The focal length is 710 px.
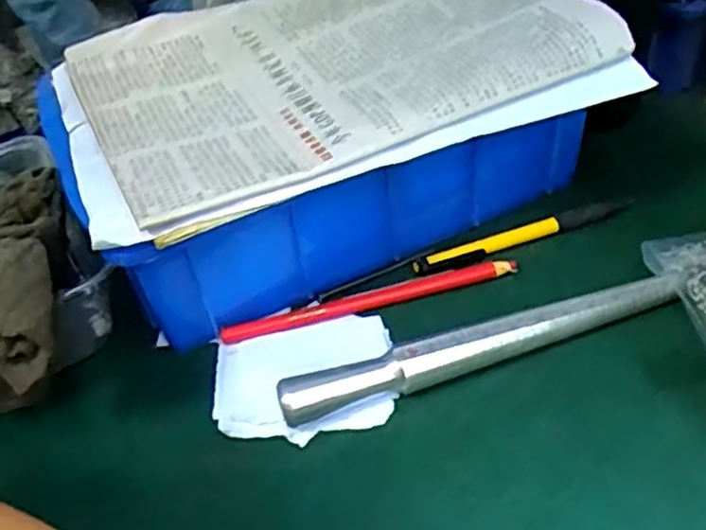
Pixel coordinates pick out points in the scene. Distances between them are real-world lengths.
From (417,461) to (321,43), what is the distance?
0.775 ft

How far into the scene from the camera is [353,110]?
35.4cm

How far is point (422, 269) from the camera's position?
15.68 inches

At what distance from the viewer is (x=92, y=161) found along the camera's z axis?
359 mm

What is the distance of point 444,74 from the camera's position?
359 millimetres

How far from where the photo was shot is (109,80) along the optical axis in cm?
40.1

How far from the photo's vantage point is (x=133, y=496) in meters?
0.32

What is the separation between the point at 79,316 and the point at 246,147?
0.14 meters

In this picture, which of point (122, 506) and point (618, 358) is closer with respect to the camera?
point (122, 506)

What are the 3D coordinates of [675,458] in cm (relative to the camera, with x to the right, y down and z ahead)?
(14.1, 8.5, 31.0)

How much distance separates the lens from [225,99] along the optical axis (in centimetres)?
38.1

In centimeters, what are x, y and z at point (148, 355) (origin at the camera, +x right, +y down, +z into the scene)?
(-11.1, 4.9, 38.3)

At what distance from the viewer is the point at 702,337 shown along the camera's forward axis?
1.131 ft

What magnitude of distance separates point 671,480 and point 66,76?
386mm

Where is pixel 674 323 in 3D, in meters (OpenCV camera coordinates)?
(0.162, 0.029, 0.358)

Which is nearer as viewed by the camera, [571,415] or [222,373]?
[571,415]

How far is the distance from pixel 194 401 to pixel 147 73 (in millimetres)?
188

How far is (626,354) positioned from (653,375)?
1.6cm

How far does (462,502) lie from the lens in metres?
0.30

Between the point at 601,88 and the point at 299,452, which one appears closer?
the point at 299,452

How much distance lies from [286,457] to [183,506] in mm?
50
